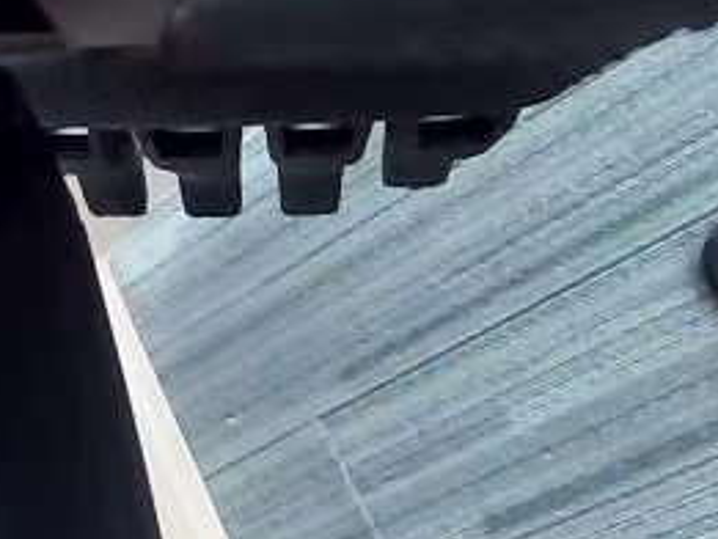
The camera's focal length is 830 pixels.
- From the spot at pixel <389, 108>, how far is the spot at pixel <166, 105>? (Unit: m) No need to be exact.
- around 0.02 m
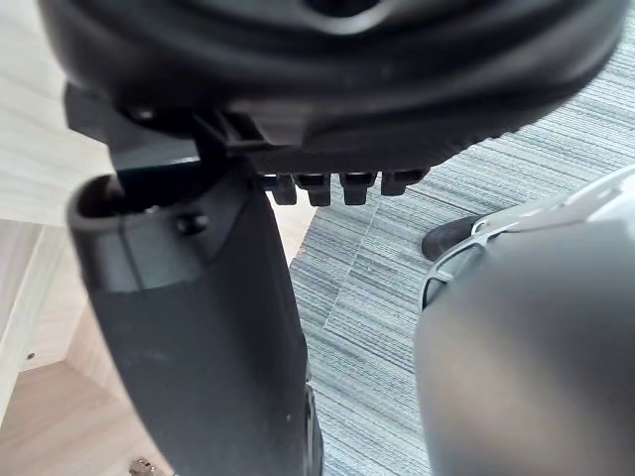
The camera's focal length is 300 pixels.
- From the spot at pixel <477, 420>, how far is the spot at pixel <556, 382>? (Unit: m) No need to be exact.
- around 0.04 m
